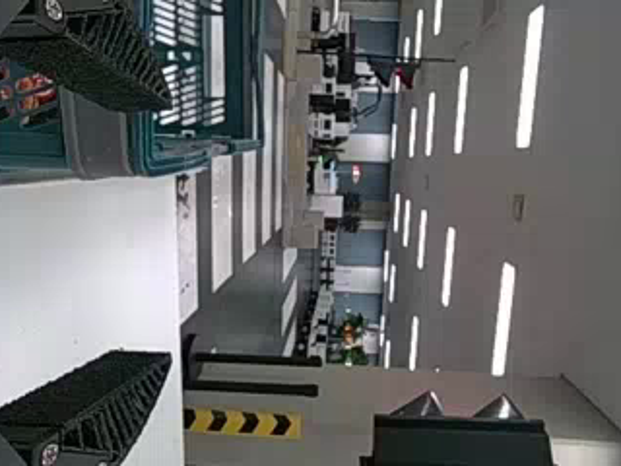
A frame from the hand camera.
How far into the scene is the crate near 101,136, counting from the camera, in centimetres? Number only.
21.4
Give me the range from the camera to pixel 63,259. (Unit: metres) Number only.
0.407
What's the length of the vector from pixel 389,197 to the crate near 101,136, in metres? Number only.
10.433
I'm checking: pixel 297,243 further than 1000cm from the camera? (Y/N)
N
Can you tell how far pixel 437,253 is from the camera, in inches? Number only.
287.4
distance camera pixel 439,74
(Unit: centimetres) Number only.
747.1
